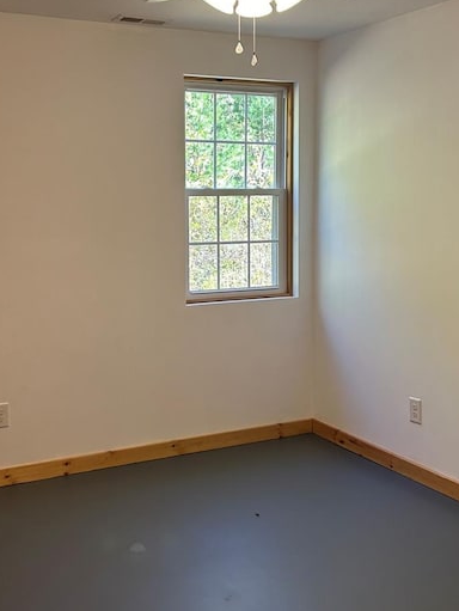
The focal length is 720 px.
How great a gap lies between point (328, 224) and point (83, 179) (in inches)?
60.2

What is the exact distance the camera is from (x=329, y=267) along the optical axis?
14.5 ft

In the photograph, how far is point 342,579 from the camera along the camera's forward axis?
2.84 metres

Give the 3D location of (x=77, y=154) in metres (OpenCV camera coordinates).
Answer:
(-0.81, -0.80, 3.74)

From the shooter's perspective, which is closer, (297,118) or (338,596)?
(338,596)

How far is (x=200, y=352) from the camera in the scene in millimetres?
4216

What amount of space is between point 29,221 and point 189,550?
1.80 metres

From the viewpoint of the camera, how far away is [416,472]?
383cm

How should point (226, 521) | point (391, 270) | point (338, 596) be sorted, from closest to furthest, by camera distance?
1. point (338, 596)
2. point (226, 521)
3. point (391, 270)

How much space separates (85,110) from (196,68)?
0.71m

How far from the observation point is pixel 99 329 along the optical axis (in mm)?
3918

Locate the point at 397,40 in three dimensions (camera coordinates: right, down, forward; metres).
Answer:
(0.88, -1.39, 3.75)

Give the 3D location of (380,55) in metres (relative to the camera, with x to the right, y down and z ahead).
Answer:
(0.82, -1.36, 3.88)

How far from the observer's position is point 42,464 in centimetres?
383

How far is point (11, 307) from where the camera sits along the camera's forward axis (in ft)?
12.1

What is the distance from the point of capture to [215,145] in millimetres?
4215

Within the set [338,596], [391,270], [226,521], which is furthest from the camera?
[391,270]

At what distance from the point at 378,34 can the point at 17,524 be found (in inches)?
122

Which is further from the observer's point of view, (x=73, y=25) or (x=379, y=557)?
(x=73, y=25)

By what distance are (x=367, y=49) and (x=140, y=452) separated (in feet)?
8.49

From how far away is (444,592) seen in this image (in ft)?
8.99

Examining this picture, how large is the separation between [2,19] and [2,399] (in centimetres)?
192

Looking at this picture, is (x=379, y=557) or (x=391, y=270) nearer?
(x=379, y=557)
